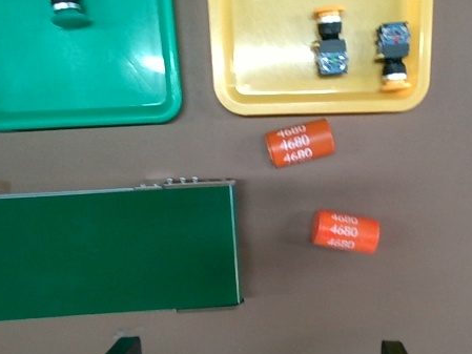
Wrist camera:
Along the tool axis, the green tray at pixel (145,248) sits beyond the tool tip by 31.5 cm.
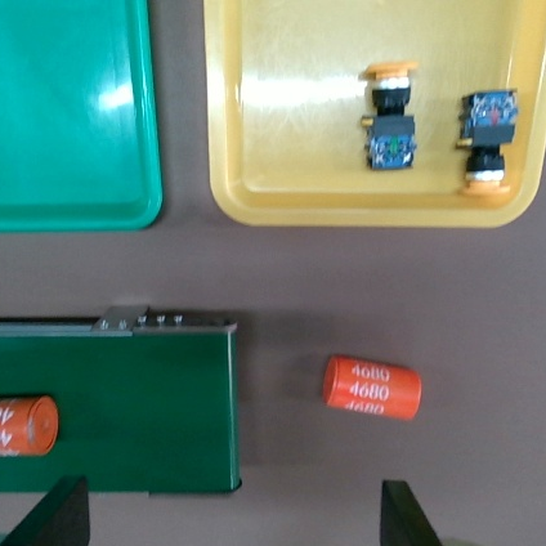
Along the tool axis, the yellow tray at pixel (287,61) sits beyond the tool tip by 25.9 cm.
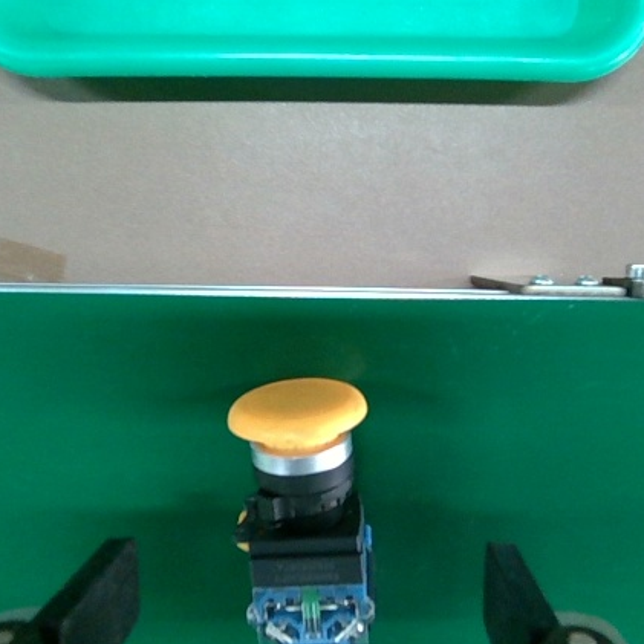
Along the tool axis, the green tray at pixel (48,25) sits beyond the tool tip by 8.6 cm.
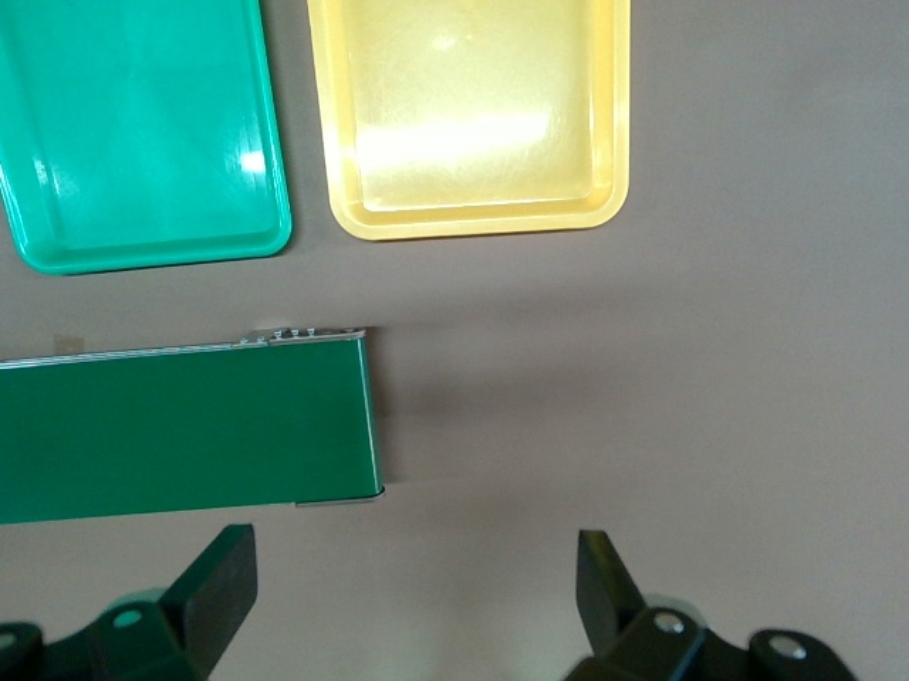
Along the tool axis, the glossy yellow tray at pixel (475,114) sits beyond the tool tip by 35.9 cm.
